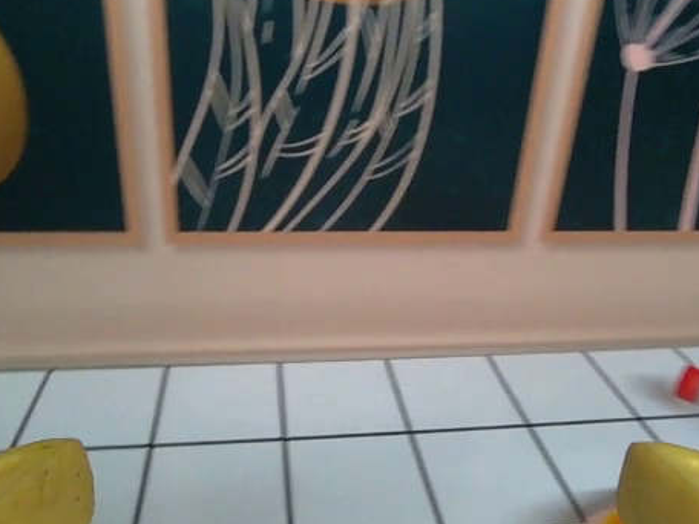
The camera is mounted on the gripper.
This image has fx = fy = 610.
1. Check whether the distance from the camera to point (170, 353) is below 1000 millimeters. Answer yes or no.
Yes
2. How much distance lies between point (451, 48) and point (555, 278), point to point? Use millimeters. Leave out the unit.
255
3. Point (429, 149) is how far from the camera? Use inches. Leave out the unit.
21
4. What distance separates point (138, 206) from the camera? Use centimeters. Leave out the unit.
52
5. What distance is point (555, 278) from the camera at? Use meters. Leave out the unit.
0.61
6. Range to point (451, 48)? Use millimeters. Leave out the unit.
495
